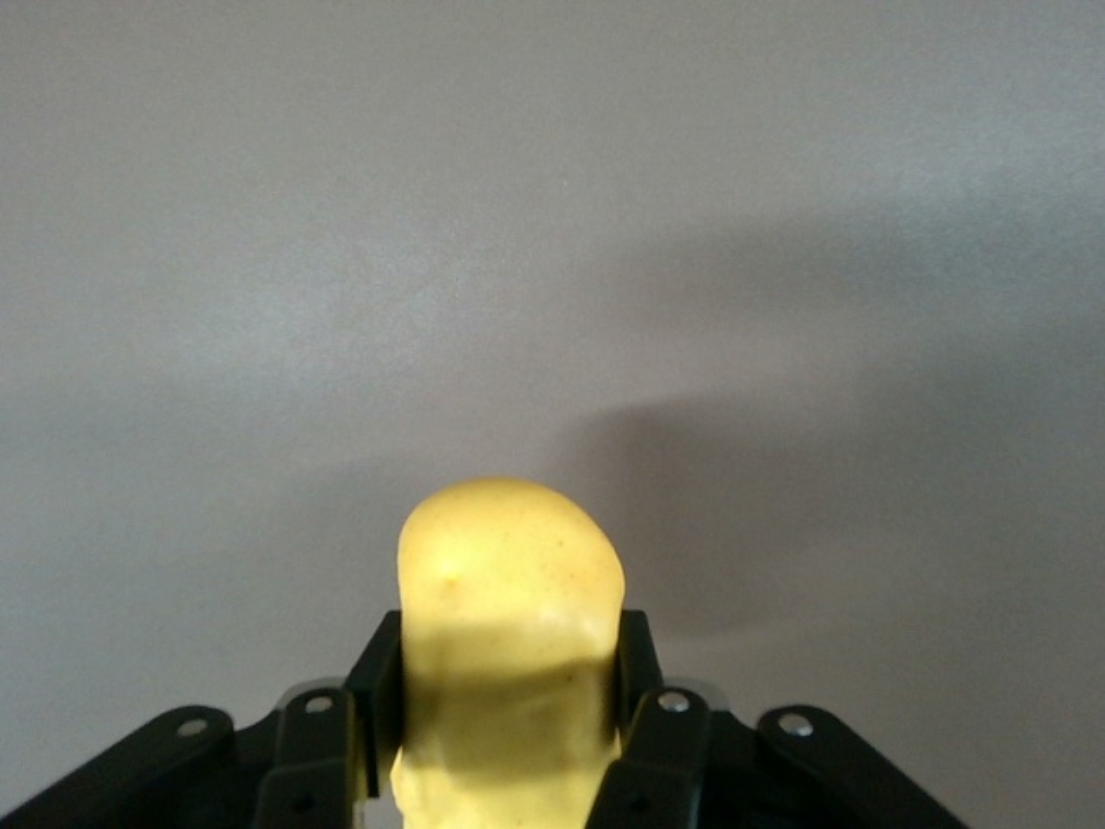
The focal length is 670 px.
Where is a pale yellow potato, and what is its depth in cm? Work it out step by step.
Location: (511, 582)
Edges: (403, 652), (613, 656)
Size in pixels = sqrt((613 - 403)^2 + (656 - 652)^2) = 210 px
True size: about 4.5 cm
Distance from the camera = focal length * true size / size in pixels = 670 * 4.5 / 210 = 14.4 cm
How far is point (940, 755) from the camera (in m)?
0.259
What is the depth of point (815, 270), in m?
0.235
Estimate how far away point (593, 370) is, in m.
0.248
